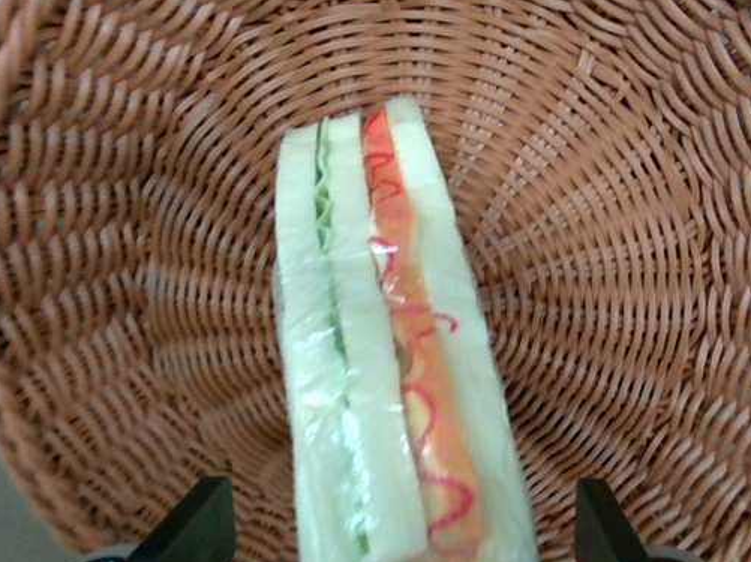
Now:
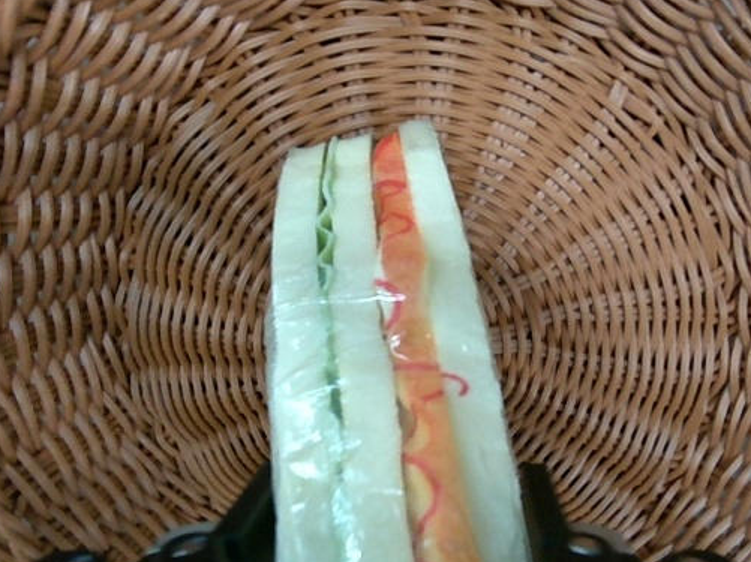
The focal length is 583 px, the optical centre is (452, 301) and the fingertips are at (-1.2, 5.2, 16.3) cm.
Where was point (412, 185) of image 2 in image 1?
[399, 154]
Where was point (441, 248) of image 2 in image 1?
[428, 206]
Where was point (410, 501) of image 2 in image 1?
[410, 420]
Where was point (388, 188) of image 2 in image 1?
[378, 159]
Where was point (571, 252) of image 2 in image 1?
[551, 212]
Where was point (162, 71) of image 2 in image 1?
[166, 66]
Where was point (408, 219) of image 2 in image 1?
[397, 184]
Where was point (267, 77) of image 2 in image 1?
[262, 66]
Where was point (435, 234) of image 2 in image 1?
[422, 195]
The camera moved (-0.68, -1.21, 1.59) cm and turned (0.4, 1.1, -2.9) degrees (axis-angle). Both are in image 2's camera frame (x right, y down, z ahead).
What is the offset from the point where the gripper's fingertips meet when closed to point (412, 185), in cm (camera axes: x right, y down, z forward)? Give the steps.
Same point in image 1: (399, 154)
Lens distortion: small
With the camera's turn undone = (399, 154) rotated by (-0.4, -1.1, 2.9) degrees = (395, 155)
Disparity in y = 155 − 185 = -30 px
Pixels from centre = 155 − 301 = -146 px
Depth = (focal length × move down − pixels from centre × move ahead) / disparity = (583 × (-1.21) − (-146) × 1.59) / (-30) = (-705.43 − (-232.14)) / (-30) = -473.29 / (-30) = 15.8 cm
Right of the camera = (x − centre x) × depth / focal length = (412 − 452) × 15.8 / 583 = -1.1 cm
Down from the camera = (y − centre y) × depth / focal length = (185 − 301) × 15.8 / 583 = -3.1 cm
Offset = (right, down, depth) − fingertips = (-1.1, -3.1, 15.8) − (-1.2, 5.2, 16.3) = (0.1, -8.3, -0.5) cm
Would closing now pinch that exact spot? no
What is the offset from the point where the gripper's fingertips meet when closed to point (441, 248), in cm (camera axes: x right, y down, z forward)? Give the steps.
Same point in image 1: (428, 206)
Lens distortion: small
With the camera's turn undone = (428, 206) rotated by (-0.4, -1.1, 2.9) degrees = (422, 209)
Disparity in y = 209 − 248 = -39 px
Pixels from centre = 209 − 301 = -92 px
Depth = (focal length × move down − pixels from centre × move ahead) / disparity = (583 × (-1.21) − (-92) × 1.59) / (-39) = (-705.43 − (-146.28)) / (-39) = -559.15 / (-39) = 14.3 cm
Right of the camera = (x − centre x) × depth / focal length = (441 − 452) × 14.3 / 583 = -0.3 cm
Down from the camera = (y − centre y) × depth / focal length = (248 − 301) × 14.3 / 583 = -1.3 cm
Offset = (right, down, depth) − fingertips = (-0.3, -1.3, 14.3) − (-1.2, 5.2, 16.3) = (0.9, -6.5, -2.0) cm
Would closing now pinch that exact spot? no
